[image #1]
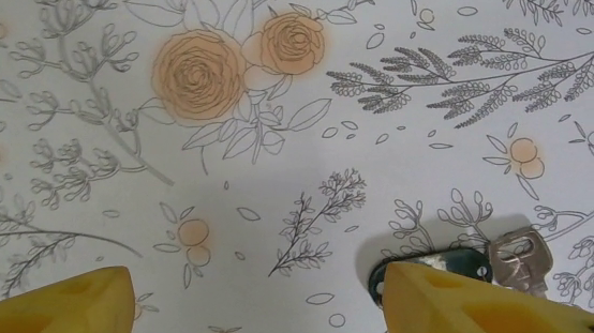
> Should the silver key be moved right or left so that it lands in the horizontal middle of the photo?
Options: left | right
left
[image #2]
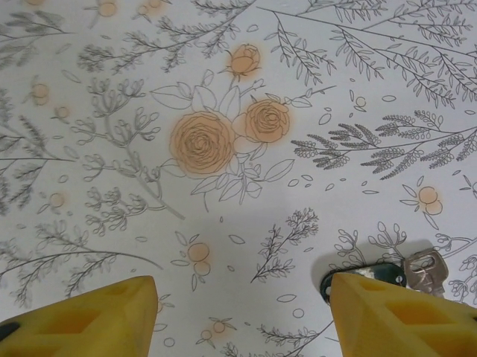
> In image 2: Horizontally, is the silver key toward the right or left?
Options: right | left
right
